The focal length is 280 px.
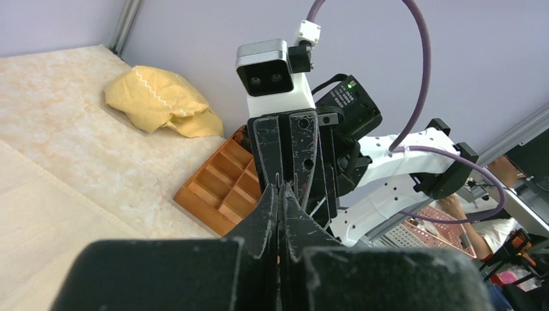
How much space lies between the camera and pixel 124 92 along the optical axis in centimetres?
65.5

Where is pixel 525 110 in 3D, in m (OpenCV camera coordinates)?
(0.642, -0.117, 0.720)

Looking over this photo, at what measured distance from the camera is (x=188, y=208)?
0.59 meters

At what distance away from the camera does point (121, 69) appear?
77.4 centimetres

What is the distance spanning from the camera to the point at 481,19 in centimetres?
65.4

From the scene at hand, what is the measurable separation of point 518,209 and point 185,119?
106.9 cm

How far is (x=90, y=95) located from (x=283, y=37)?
0.50m

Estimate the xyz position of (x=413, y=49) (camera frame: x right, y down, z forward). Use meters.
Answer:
(0.342, -0.270, 0.708)

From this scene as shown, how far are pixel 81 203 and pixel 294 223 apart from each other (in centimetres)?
50.4

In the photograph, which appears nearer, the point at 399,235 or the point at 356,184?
the point at 356,184

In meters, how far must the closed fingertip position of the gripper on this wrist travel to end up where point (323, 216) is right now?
0.12

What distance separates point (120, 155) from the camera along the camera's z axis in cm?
58.0

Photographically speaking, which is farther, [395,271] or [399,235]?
[399,235]

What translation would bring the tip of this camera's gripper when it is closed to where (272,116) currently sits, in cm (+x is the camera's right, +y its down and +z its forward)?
(-0.5, -5.1, 8.5)

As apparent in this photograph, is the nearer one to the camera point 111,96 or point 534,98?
point 111,96

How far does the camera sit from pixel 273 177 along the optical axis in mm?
226

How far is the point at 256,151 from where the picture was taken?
24.3 cm

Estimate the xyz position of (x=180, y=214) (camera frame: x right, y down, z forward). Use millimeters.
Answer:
(-204, 122, 575)

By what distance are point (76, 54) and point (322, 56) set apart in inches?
25.08

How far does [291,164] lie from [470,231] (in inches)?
47.77

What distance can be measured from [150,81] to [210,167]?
26.9 cm

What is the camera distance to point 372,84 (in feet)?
2.51

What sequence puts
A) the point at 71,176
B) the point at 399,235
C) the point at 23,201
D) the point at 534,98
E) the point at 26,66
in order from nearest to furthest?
the point at 23,201, the point at 71,176, the point at 26,66, the point at 534,98, the point at 399,235

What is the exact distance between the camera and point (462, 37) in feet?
2.22

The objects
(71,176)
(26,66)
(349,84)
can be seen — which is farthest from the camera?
(26,66)

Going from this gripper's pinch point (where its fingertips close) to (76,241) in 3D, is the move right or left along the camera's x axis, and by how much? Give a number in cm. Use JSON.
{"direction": "left", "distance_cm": 30.9}

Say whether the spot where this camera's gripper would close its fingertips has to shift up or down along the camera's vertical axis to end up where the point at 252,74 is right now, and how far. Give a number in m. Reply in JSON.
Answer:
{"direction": "up", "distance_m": 0.085}
